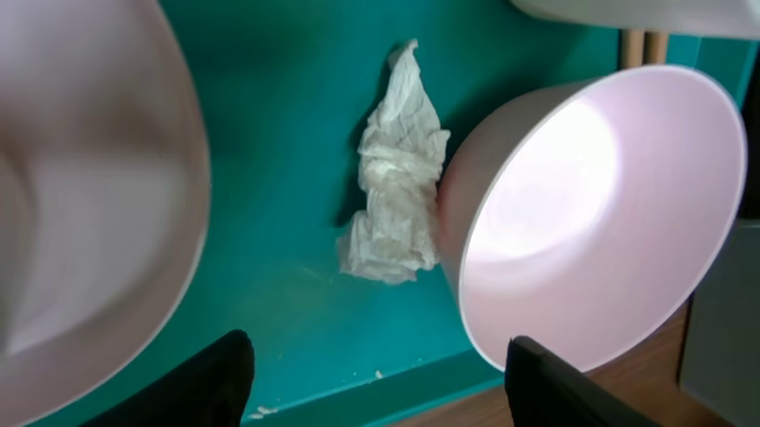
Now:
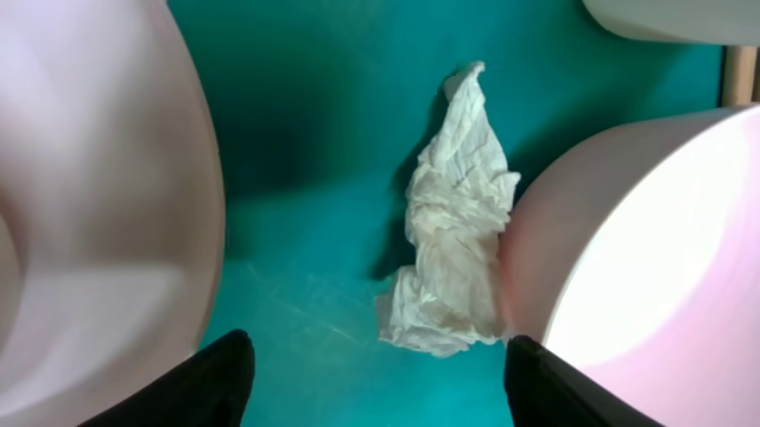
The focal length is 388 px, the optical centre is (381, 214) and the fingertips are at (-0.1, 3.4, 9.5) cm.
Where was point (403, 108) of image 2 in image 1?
[354, 79]
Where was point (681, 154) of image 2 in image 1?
[570, 109]
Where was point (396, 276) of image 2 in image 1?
[352, 220]
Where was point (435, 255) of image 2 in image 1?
[382, 199]
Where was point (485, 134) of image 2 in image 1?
[421, 99]
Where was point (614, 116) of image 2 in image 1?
[530, 85]
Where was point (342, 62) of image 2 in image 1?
[302, 40]
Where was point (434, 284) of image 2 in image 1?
[381, 222]
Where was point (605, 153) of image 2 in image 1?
[513, 115]
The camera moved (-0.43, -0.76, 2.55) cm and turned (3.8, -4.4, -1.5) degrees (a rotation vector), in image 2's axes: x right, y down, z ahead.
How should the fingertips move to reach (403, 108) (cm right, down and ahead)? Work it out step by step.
Match in image 1: (354, 79)
Lens distortion: small
With the camera's turn undone = (354, 79) rotated by (-3.8, 4.4, 1.5) degrees = (387, 107)
Disparity in x = 387 - 403 = -16 px
Pixels from centre = 387 - 381 = 6 px
Depth = (focal length × move right - pixels from centre × move ahead) / disparity = (388 × (-0.43) - 6 × 2.55) / (-16) = (-166.84 - 15.3) / (-16) = -182.14 / (-16) = 11.4 cm
Right of the camera = (x - centre x) × depth / focal length = (403 - 381) × 11.4 / 388 = 0.6 cm
Down from the camera = (y - centre y) × depth / focal length = (108 - 214) × 11.4 / 388 = -3.1 cm
Offset = (right, down, depth) - fingertips = (0.6, -3.1, 11.4) - (-0.1, 3.4, 9.5) = (0.7, -6.5, 1.9) cm
Between the fingers? no
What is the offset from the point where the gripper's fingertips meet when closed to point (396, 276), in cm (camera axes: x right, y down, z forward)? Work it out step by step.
Match in image 1: (352, 220)
Lens distortion: small
With the camera's turn undone = (352, 220) rotated by (-3.8, 4.4, 1.5) degrees = (381, 245)
Disparity in y = 245 - 276 = -31 px
Pixels from centre = 245 - 214 = 31 px
Depth = (focal length × move down - pixels from centre × move ahead) / disparity = (388 × (-0.76) - 31 × 2.55) / (-31) = (-294.88 - 79.05) / (-31) = -373.93 / (-31) = 12.1 cm
Right of the camera = (x - centre x) × depth / focal length = (396 - 381) × 12.1 / 388 = 0.5 cm
Down from the camera = (y - centre y) × depth / focal length = (276 - 214) × 12.1 / 388 = 1.9 cm
Offset = (right, down, depth) - fingertips = (0.5, 1.9, 12.1) - (-0.1, 3.4, 9.5) = (0.6, -1.5, 2.6) cm
Between the fingers? no
